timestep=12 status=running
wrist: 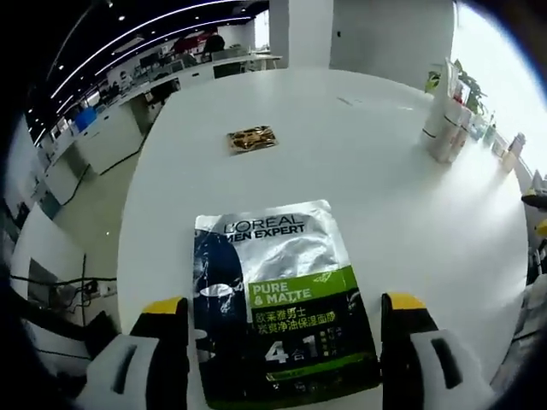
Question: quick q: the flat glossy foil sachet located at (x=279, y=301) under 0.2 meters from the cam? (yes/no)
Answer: Yes.

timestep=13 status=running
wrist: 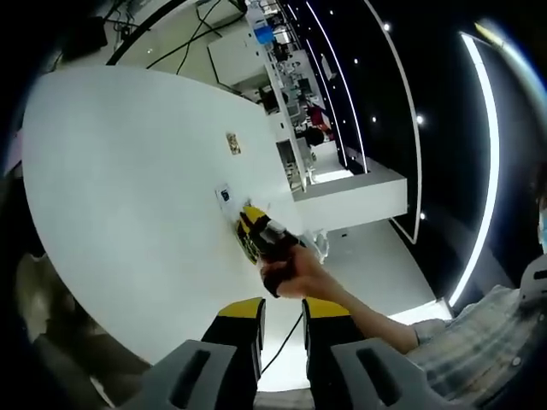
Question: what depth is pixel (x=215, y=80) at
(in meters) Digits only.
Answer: 1.871

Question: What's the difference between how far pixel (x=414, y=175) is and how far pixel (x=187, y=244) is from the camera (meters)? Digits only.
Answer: 2.180

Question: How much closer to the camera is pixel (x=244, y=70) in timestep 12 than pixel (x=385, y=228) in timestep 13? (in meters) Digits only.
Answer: 1.404

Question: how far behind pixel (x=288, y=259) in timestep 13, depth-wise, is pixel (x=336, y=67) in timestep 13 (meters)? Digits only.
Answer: 3.441

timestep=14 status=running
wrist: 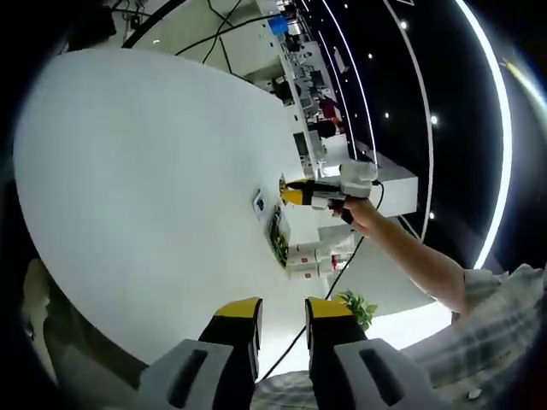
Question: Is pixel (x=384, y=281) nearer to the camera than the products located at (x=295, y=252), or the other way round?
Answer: products located at (x=295, y=252)

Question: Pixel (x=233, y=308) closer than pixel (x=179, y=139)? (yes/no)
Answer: Yes.

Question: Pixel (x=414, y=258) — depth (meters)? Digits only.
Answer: 0.280

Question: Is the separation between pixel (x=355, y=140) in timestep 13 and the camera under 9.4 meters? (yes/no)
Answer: Yes.

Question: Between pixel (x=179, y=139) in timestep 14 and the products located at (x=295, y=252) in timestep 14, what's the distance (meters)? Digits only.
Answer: 0.385

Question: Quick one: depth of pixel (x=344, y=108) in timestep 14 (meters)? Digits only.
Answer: 5.170

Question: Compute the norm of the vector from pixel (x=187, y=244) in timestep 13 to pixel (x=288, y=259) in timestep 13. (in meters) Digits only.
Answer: 0.176

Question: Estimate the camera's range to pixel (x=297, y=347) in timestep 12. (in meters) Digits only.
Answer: 0.090

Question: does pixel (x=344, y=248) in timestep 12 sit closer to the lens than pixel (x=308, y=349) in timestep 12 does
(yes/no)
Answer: No.

